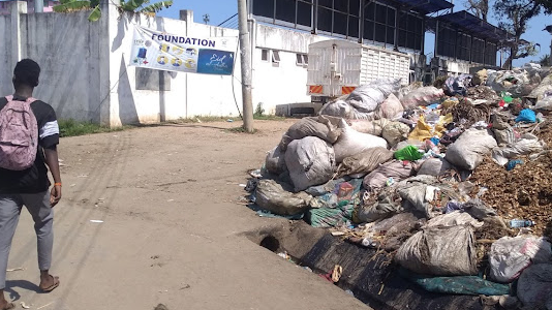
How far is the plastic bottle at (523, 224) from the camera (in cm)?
463.5
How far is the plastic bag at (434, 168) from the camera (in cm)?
601.6
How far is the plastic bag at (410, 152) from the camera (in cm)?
652.7
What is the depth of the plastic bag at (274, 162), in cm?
725.0
